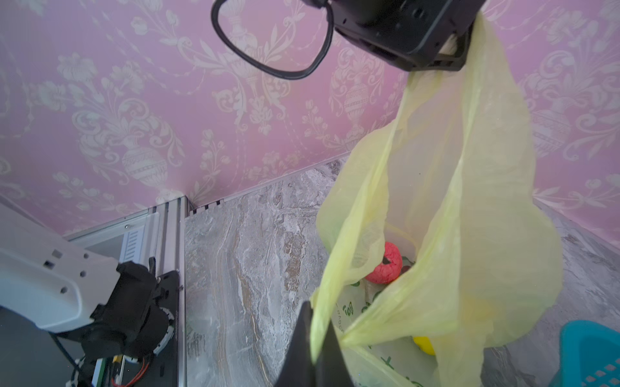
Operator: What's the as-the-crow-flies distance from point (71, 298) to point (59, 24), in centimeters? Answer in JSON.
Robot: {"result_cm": 38.6}
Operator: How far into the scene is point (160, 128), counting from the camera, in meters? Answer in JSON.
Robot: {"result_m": 0.467}
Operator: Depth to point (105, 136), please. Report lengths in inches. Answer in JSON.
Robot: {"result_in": 17.2}
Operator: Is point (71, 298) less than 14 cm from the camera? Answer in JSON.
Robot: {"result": false}
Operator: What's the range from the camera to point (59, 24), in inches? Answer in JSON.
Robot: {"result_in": 13.2}
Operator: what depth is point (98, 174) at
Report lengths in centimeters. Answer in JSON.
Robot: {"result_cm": 47.0}
